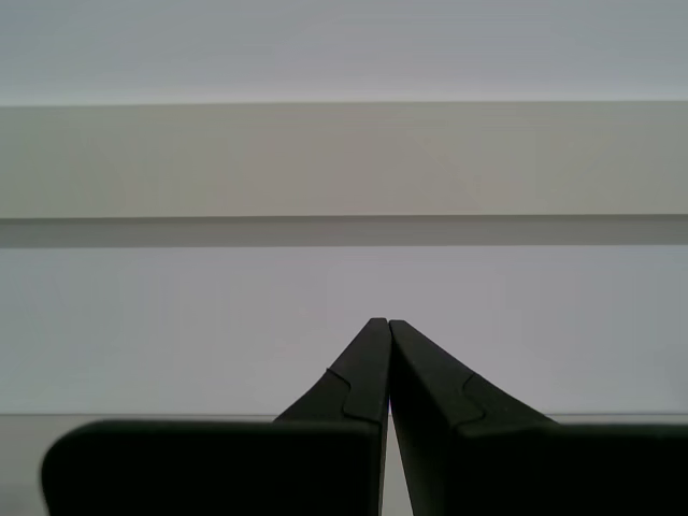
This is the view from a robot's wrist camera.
The depth of the spot at pixel 331,68 is 0.434 meters.
From where the picture was taken, the spot at pixel 326,334 is about 0.558 meters away.
The camera depth at the spot at pixel 427,378 is 0.071 meters.
Looking at the spot at pixel 344,416 and the spot at pixel 606,400, the camera sits closer to the spot at pixel 344,416.
